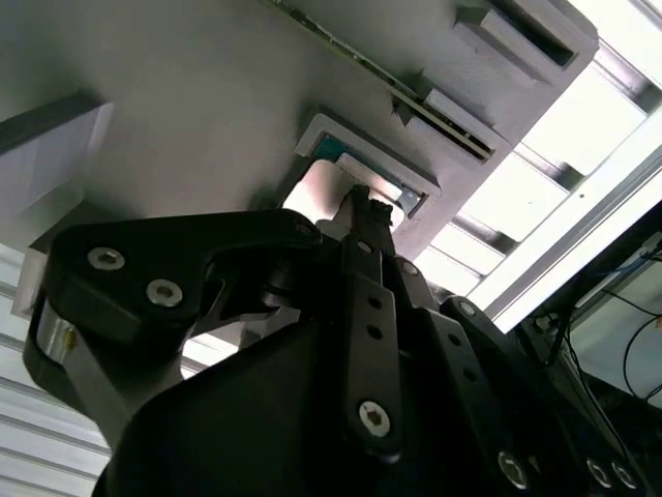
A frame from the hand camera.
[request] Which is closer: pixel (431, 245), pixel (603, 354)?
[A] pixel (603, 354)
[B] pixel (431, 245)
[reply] B
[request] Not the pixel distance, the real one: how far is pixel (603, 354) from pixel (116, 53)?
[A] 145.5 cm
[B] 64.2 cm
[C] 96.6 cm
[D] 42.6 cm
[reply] A
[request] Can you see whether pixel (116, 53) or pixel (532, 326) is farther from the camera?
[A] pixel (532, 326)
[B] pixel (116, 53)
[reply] A
